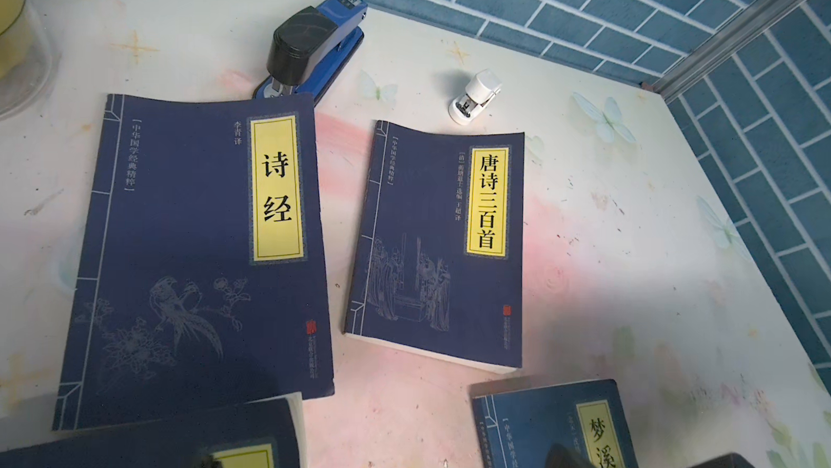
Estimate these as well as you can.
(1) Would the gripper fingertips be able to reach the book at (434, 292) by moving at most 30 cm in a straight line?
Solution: Yes
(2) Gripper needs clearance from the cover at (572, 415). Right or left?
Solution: Left
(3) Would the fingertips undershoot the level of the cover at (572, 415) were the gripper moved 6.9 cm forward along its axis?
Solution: Yes
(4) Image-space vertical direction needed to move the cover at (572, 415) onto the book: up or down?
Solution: Up
